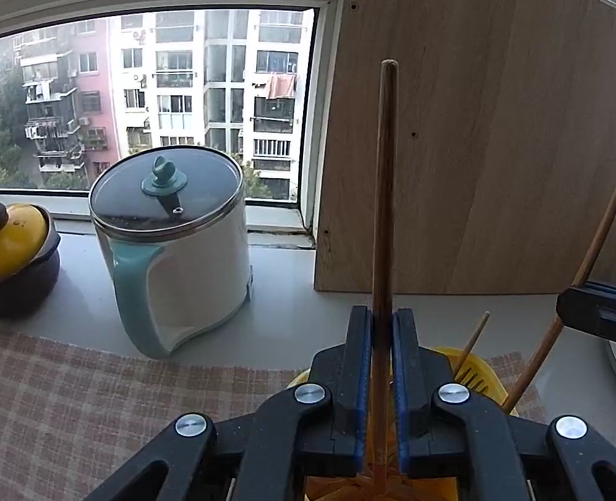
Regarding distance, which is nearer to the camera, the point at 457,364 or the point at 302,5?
the point at 457,364

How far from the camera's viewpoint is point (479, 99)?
0.34 m

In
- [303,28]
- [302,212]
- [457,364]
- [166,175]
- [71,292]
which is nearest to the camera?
[457,364]

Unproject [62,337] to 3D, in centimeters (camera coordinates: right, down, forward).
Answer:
(-30.1, 10.7, 38.3)

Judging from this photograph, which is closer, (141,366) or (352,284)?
(141,366)

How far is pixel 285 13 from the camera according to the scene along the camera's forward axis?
1.291 ft

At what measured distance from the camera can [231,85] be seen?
0.46 m

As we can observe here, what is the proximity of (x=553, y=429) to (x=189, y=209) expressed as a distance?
1.069 ft

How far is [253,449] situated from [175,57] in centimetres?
49.4

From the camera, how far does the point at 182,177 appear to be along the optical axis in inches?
14.71

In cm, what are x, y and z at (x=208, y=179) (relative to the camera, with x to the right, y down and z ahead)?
(-10.4, -7.1, 37.8)

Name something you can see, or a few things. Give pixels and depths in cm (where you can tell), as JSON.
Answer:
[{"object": "brown chopstick", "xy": [385, 179]}, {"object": "yellow-lidded dark pot", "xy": [7, 259]}, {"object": "large wooden board", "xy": [501, 129], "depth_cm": 35.7}, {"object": "white-and-teal electric pot", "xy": [174, 253], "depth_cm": 32.1}]

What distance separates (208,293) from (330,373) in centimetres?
30.3

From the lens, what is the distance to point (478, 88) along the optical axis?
33.5cm

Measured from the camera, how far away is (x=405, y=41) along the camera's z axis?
317mm

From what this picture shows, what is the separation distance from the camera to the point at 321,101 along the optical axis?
0.43 meters

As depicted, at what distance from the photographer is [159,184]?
35.8 cm

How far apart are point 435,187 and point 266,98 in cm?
24.8
